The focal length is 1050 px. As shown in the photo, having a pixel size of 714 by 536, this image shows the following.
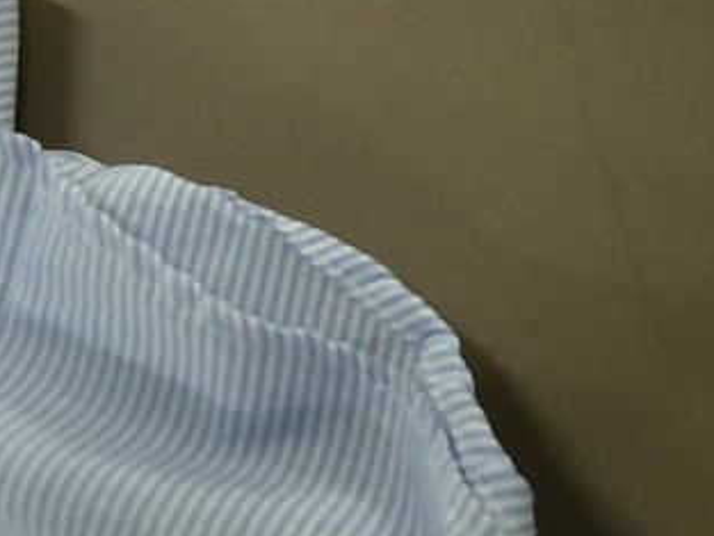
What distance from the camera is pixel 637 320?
0.17 metres

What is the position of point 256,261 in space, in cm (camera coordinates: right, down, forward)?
(-1.7, -0.1, 18.2)

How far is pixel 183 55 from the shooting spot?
0.20 metres

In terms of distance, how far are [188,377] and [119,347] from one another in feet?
0.05

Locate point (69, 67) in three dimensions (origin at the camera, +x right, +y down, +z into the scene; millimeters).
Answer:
(-57, -40, 208)

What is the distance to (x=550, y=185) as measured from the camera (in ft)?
0.57

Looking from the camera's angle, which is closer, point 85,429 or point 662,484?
point 662,484

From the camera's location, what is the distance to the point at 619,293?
0.554 feet

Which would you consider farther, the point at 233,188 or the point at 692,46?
the point at 233,188

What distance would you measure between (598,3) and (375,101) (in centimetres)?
4.2

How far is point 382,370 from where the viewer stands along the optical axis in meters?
0.17

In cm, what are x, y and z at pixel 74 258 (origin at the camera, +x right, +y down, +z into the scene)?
(-5.0, -0.2, 19.0)

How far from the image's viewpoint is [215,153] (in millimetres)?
196

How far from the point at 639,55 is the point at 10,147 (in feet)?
0.37

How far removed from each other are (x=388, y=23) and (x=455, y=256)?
0.04 metres

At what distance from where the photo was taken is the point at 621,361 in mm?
168

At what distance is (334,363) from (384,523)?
0.088 ft

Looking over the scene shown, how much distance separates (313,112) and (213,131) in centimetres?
2.0

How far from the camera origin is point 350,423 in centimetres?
17.6

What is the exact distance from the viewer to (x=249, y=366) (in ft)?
0.59
